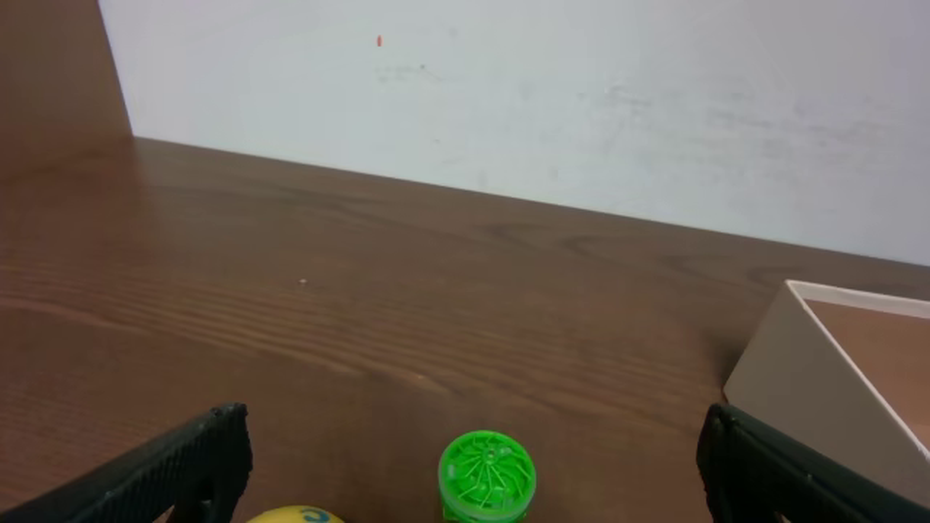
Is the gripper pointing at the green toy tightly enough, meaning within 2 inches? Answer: No.
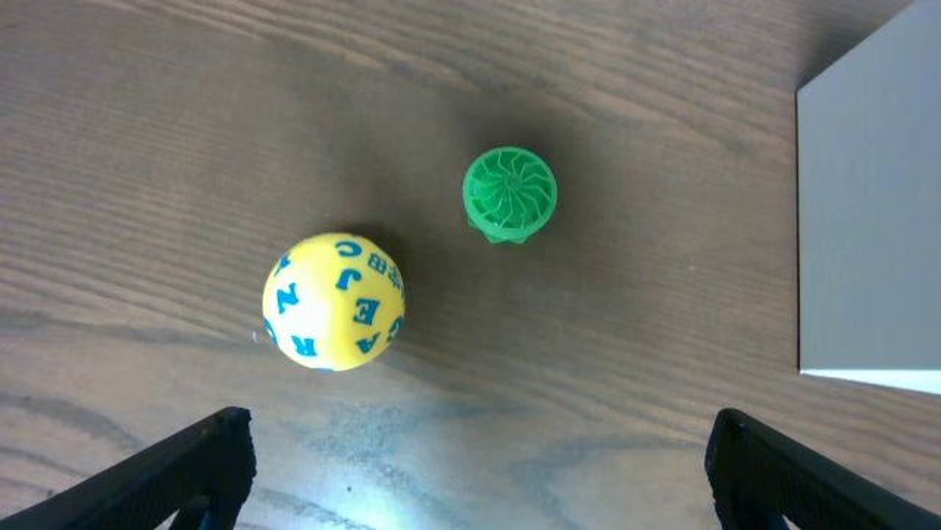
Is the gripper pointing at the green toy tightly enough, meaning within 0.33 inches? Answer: No.
